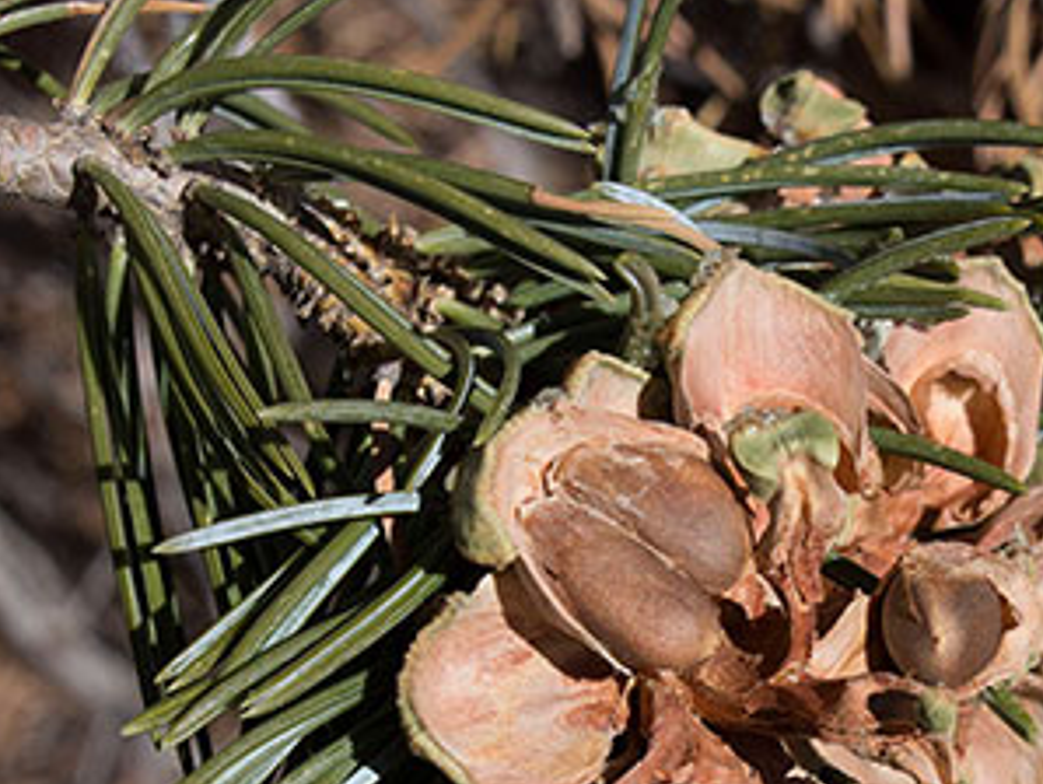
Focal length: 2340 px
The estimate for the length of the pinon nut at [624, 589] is 0.5 inches.
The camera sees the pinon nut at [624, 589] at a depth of 5.4 inches.
